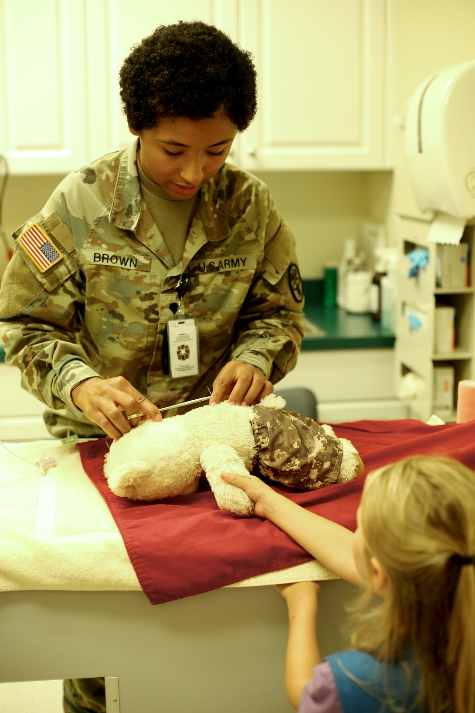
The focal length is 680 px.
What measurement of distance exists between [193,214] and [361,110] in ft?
4.35

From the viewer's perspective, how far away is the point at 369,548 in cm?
73

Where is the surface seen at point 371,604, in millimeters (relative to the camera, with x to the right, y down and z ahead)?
(185, 342, 938)

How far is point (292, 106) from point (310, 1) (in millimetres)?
333

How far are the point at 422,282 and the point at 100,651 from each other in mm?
1498

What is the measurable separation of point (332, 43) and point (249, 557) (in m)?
1.94

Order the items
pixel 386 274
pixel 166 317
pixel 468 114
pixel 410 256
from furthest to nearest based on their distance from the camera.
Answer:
1. pixel 386 274
2. pixel 410 256
3. pixel 468 114
4. pixel 166 317

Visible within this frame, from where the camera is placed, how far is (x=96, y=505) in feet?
3.50

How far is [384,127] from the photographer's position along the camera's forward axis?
239cm

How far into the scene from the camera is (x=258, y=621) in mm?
937

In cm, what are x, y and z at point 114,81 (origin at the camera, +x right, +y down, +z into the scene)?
(-41, -91, 226)

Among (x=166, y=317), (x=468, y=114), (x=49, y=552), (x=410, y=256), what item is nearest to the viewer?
(x=49, y=552)

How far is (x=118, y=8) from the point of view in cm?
220

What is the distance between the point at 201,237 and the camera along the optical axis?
1.28 m

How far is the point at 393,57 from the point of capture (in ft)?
7.64

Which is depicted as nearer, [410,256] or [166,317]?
[166,317]

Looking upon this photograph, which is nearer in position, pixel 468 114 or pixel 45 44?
pixel 468 114

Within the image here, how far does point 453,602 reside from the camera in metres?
0.68

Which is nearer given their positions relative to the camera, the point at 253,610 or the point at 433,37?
the point at 253,610

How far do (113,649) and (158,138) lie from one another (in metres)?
0.76

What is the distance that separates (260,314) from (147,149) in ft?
1.41

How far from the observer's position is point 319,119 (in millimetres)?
2350

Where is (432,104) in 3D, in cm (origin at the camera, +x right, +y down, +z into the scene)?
(50, -64, 173)
